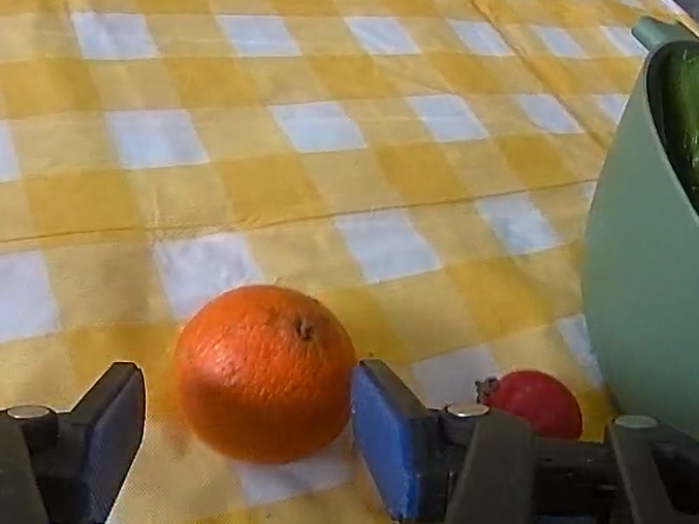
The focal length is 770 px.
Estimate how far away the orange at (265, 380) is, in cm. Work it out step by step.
Real size ≈ 4.3 cm
Edge pixels: (265, 285), (265, 462)
Apparent size = 462 - 285 = 177 px
Distance from the camera = focal length * real size / apparent size = 770 * 4.3 / 177 = 18.7 cm
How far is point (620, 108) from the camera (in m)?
0.368
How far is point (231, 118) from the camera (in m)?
0.275
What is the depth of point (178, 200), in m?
0.241
